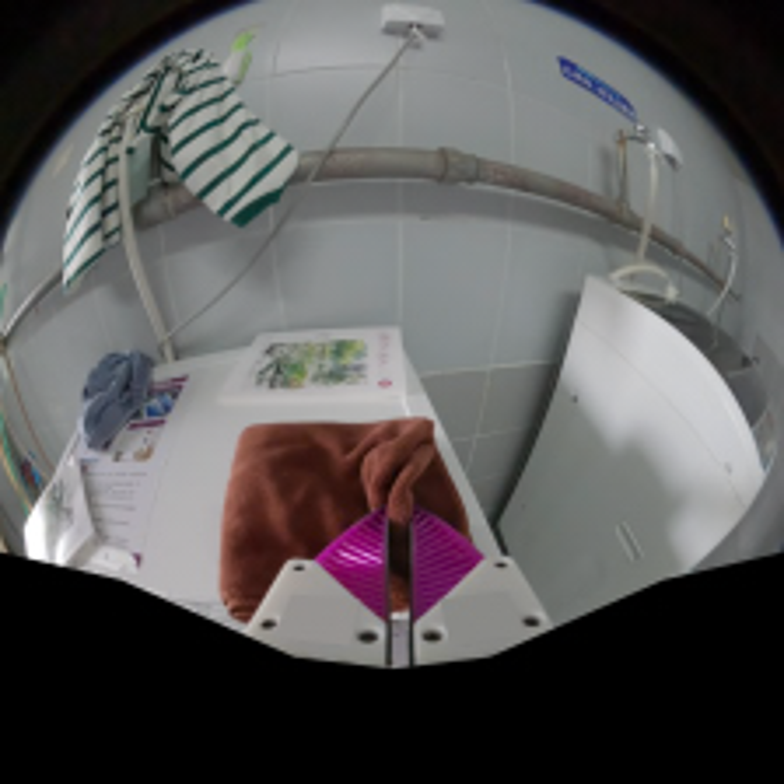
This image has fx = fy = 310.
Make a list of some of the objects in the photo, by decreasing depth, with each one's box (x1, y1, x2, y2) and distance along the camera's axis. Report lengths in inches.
1. white picture box: [220, 326, 406, 402], 15.7 in
2. gray pipe: [0, 147, 724, 343], 12.0 in

